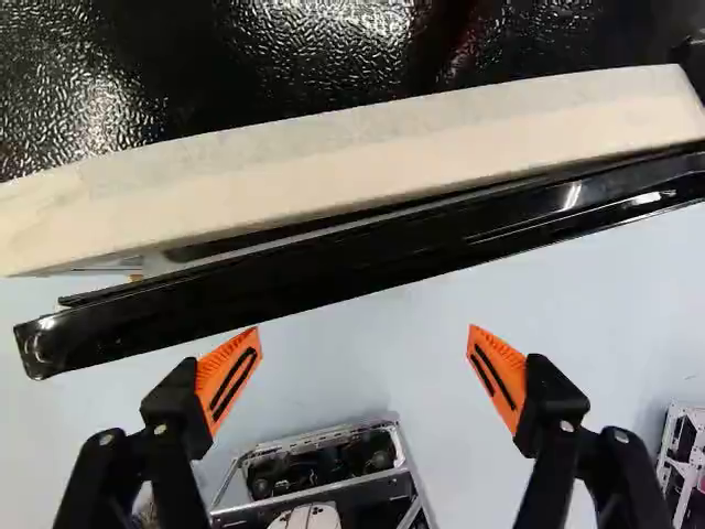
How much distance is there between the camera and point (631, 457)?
0.091 metres

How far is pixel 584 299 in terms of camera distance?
103.5 centimetres

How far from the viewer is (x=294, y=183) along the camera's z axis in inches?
5.53

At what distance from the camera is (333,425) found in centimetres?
94.8

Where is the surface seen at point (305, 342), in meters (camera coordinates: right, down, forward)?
(-0.200, 0.231, 0.927)

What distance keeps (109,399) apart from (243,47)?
1220mm

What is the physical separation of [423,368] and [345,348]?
0.300 metres

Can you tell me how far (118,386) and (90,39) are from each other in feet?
3.713

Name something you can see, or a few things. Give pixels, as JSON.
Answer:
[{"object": "fridge door", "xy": [364, 260]}]

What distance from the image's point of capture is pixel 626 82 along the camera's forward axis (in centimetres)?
15.3

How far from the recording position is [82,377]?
0.877 m

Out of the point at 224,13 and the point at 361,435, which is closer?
the point at 224,13

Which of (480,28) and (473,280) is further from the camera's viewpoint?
(473,280)

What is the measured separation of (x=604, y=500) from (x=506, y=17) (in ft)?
0.806

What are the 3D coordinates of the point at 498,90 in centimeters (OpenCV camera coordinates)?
(7.7, -10.5, 14.7)

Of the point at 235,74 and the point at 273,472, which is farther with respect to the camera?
the point at 273,472

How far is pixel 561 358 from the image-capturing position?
1.031 meters

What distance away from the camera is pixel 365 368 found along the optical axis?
3.131 feet
